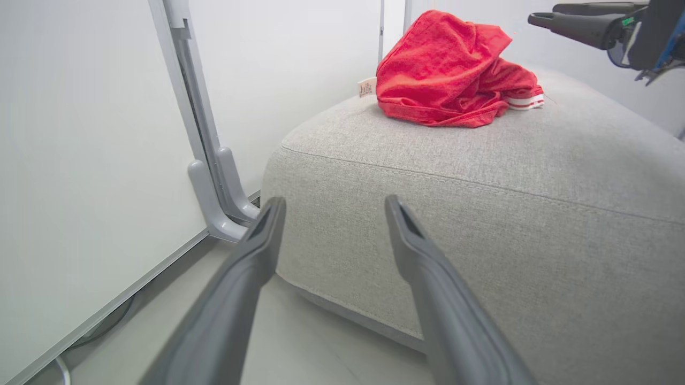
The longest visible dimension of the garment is 21.5 cm.
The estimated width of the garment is 12.9 cm.
